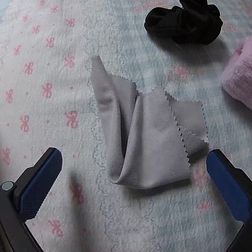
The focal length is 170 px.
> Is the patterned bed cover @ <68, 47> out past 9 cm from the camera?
Yes
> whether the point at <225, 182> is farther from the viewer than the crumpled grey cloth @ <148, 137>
No
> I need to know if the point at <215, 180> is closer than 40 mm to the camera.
No
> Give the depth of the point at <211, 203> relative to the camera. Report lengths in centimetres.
11.7 cm
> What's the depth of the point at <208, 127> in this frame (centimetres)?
13.2 cm
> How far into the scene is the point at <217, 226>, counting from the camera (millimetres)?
110 mm
